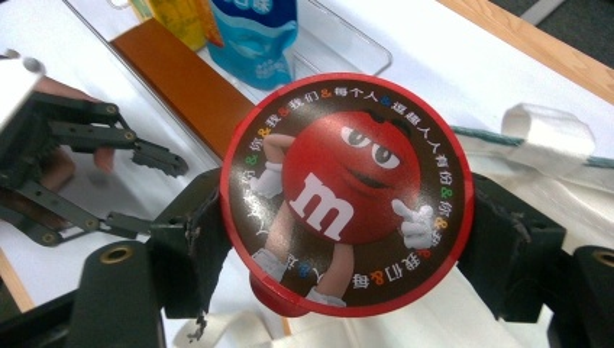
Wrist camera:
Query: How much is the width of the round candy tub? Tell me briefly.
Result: Maybe 6.6 cm.
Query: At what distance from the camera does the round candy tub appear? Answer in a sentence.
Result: Its depth is about 8.3 cm.
